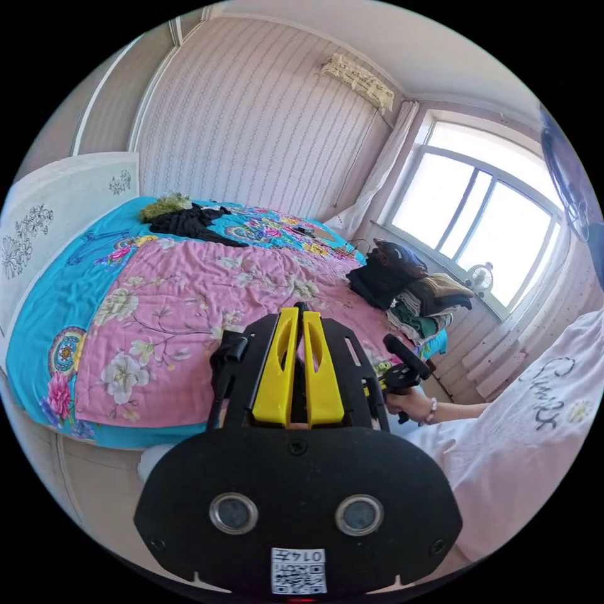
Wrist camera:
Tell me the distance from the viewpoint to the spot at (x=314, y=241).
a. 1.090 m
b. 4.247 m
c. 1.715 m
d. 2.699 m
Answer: c.
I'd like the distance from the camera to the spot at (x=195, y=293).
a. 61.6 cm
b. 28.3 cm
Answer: a.
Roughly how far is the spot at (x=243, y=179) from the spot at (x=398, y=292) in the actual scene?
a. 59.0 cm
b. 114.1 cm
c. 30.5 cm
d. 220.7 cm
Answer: d.
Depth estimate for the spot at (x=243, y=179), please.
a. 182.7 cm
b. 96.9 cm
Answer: a.
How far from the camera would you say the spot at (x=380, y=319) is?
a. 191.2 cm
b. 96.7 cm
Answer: b.
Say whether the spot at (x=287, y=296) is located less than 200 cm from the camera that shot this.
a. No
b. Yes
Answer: b.
